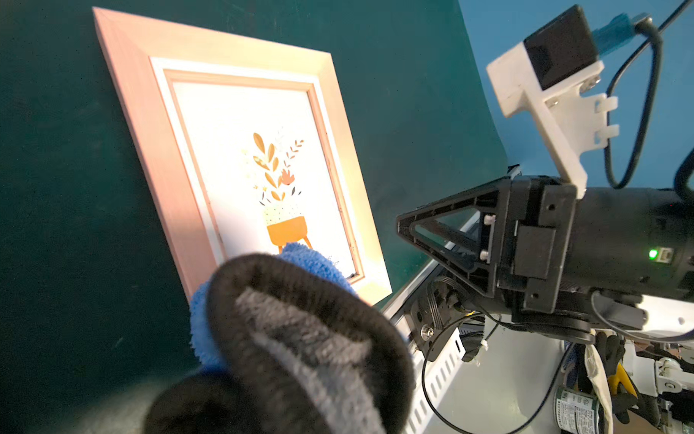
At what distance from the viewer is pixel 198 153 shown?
15.5 cm

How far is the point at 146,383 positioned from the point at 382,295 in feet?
0.558

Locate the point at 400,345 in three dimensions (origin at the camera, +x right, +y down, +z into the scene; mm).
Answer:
(16, 36, 75)

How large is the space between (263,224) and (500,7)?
431 mm

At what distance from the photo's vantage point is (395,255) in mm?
250

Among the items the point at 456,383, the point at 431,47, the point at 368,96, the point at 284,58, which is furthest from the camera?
the point at 431,47

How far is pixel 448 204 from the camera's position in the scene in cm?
18.0

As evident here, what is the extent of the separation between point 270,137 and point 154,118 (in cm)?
6.6

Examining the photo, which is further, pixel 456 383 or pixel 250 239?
pixel 456 383

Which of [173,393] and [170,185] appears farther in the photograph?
[170,185]

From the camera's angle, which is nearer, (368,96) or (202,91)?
(202,91)

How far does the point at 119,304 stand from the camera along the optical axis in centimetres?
12.9

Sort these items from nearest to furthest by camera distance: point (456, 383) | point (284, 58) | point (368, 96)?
1. point (284, 58)
2. point (368, 96)
3. point (456, 383)

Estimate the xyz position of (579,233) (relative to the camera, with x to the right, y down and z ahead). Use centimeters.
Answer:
(13.1, 0.9, 14.1)

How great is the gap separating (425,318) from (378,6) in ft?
1.002

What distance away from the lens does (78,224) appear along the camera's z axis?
0.406ft

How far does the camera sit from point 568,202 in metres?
0.131

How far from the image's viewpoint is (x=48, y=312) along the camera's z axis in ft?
0.379

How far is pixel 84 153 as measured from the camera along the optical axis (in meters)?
0.128

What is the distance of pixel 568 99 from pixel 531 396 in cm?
45.0

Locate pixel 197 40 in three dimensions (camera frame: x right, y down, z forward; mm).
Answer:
(-91, -101, 159)

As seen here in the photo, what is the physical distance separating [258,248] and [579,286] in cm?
20.0

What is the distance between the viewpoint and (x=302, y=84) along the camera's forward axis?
0.660ft
